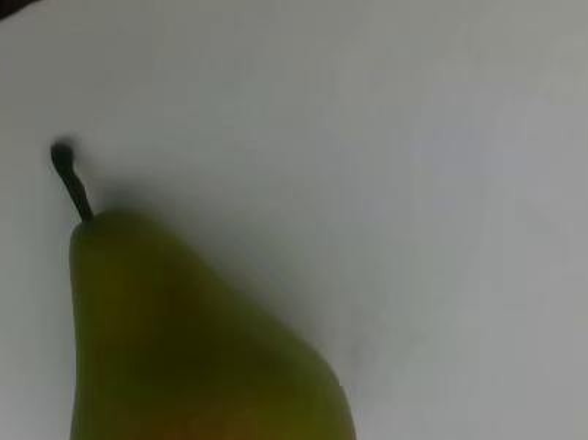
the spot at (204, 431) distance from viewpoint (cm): 19.0
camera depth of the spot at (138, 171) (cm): 23.5
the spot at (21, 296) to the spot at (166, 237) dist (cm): 4.4
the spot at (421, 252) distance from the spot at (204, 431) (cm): 8.8
